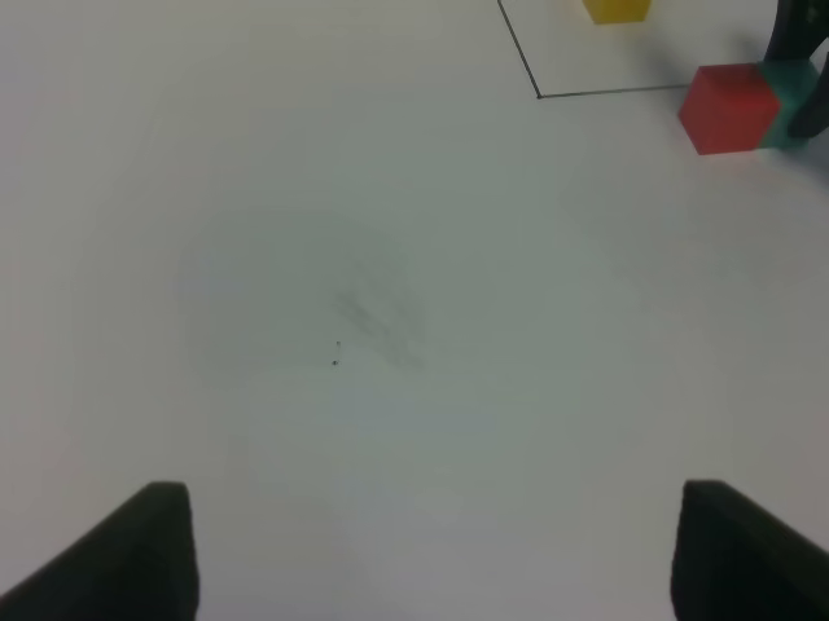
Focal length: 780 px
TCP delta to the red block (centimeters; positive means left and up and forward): (-18.4, 0.2, 38.4)
